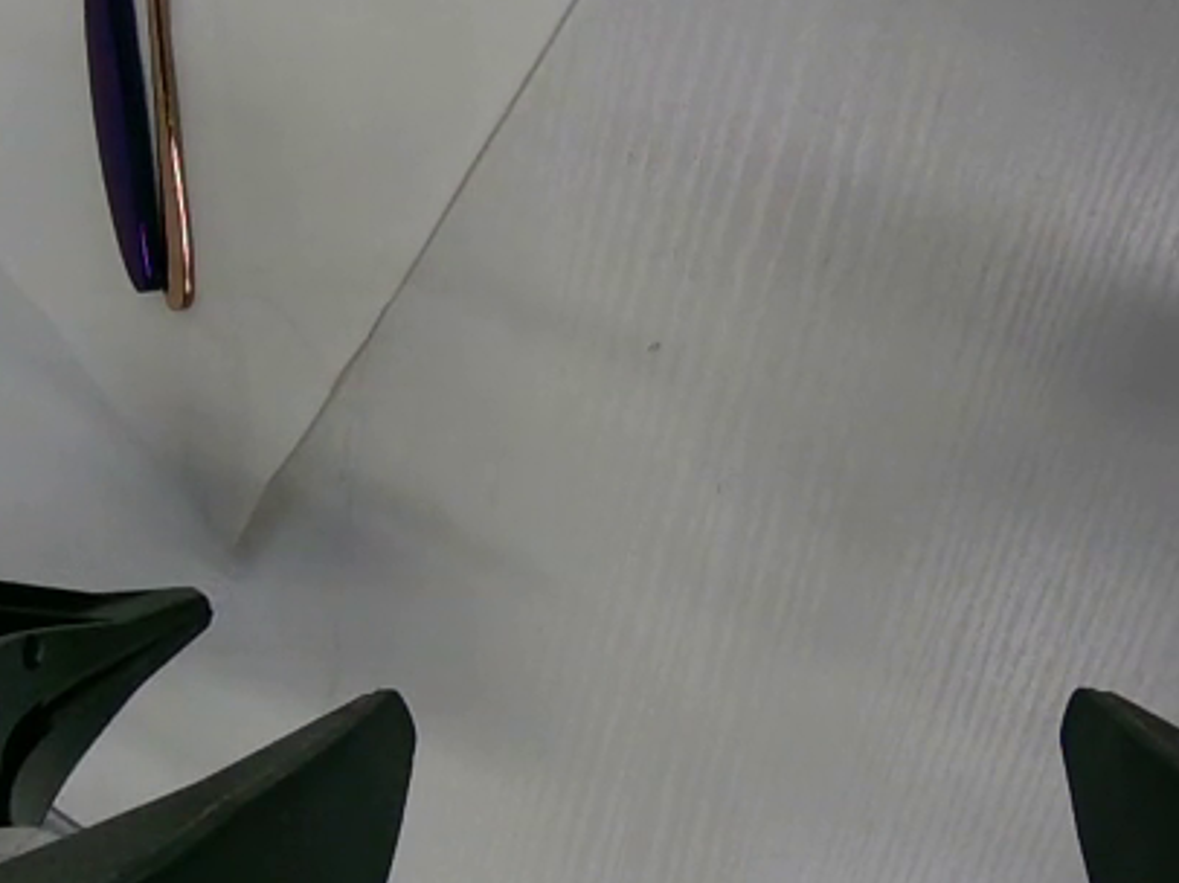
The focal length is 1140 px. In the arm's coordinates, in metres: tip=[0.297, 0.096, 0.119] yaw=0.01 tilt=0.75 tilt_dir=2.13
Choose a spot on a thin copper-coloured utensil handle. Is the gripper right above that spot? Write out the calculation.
Thin copper-coloured utensil handle: pixel (175, 210)
Spot straight below the gripper: (961, 551)
Error right in the image ≈ -0.231 m
Error up in the image ≈ 0.078 m
Image right, in the arm's axes = (cos(yaw), sin(yaw)) = (cos(0.01), sin(0.01)) = (1.000, 0.010)
Image up, in the arm's axes = (-sin(yaw), cos(yaw)) = (-0.010, 1.000)
Move = error right × image right + error up × image up = -0.231 × (1.000, 0.010) + 0.078 × (-0.010, 1.000) = (-0.232, 0.076) m
Goal = tip + move = (0.297, 0.096) + (-0.232, 0.076) = (0.065, 0.172) m
Length of the move = √((-0.232)² + 0.076²) = 0.244 m
Lined up (within 0.02 m)? 0.244 ≥ 0.02, so no
